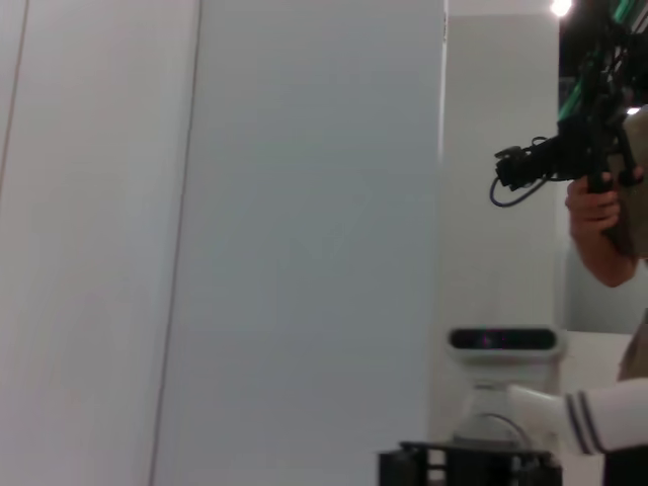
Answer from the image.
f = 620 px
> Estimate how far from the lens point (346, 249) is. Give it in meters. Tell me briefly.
Close to 0.88 meters.
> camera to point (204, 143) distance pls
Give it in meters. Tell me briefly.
0.94 meters.
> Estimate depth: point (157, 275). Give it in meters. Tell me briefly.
Its depth is about 0.85 meters.
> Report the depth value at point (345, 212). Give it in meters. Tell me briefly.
About 0.89 meters from the camera.
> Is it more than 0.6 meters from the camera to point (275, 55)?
Yes.
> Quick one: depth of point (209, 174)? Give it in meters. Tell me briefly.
Somewhere near 0.93 meters.
